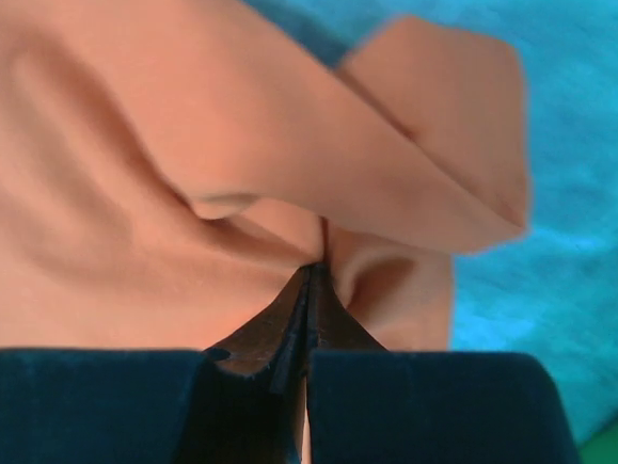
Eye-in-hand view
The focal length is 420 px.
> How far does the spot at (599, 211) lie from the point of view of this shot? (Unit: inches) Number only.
5.4
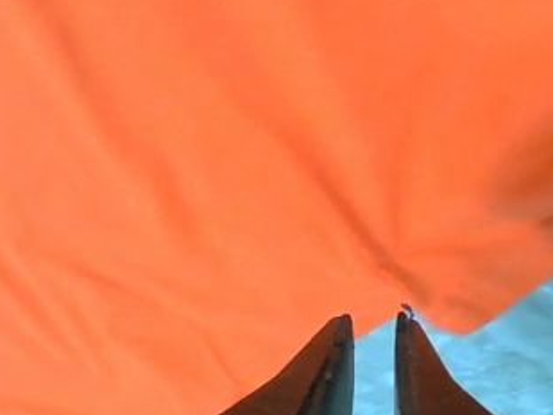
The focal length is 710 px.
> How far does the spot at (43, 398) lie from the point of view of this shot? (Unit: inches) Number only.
13.4
